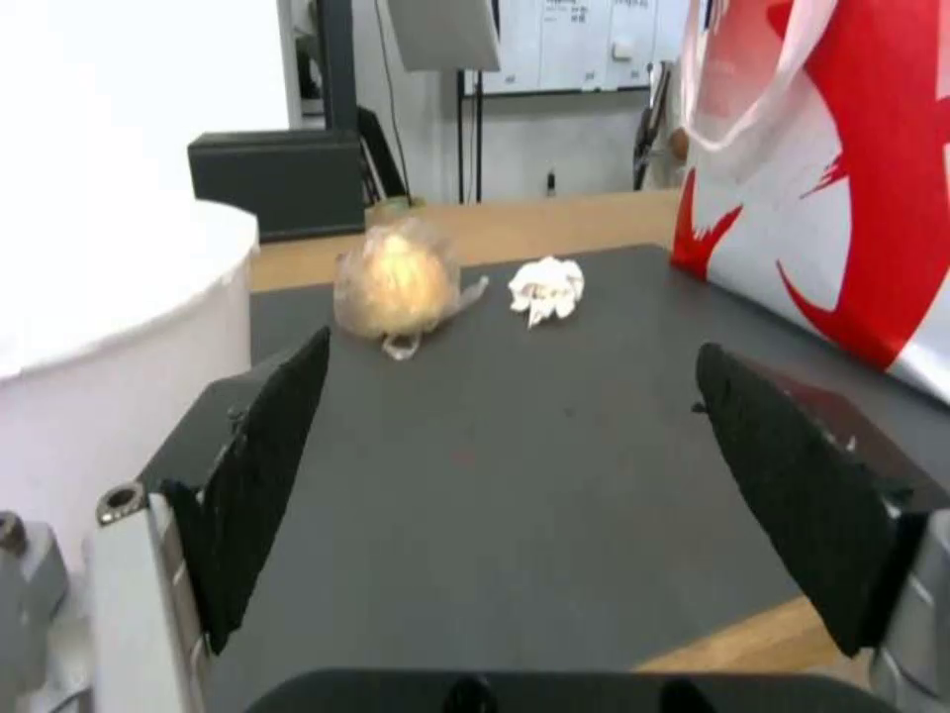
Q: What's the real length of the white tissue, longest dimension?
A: Roughly 6.2 centimeters.
